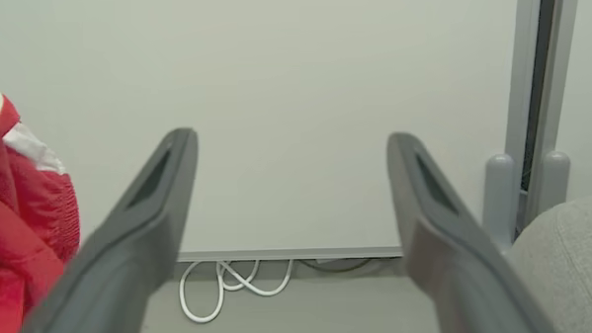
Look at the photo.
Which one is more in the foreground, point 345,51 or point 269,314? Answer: point 345,51
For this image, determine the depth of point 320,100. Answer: 27.4 inches
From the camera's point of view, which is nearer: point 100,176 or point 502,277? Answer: point 502,277
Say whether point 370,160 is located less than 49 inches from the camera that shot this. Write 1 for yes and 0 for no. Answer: 1
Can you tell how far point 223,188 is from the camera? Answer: 30.6 inches
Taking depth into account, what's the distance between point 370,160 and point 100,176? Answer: 17.0 inches
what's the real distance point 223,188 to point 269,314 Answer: 8.7 inches
